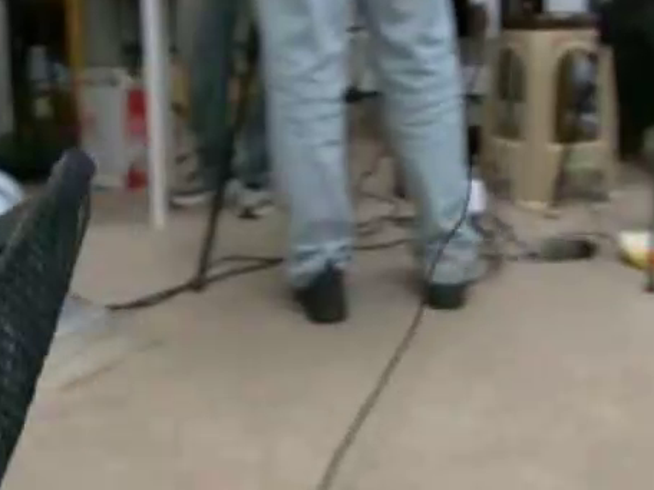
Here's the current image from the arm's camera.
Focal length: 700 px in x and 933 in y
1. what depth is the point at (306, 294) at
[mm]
1452 mm
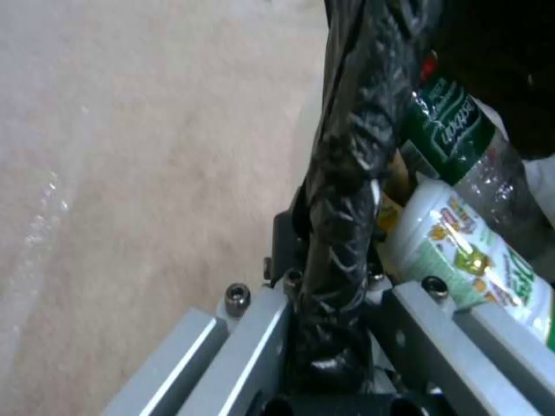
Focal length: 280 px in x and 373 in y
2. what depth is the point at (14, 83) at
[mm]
660 mm
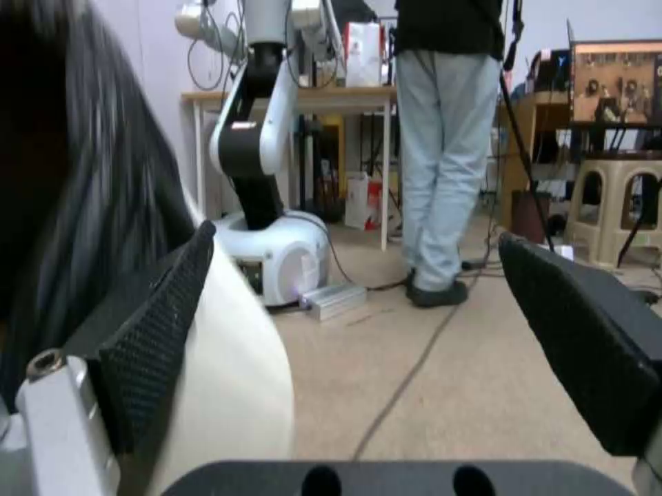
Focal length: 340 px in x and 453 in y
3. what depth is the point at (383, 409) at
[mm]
809 mm
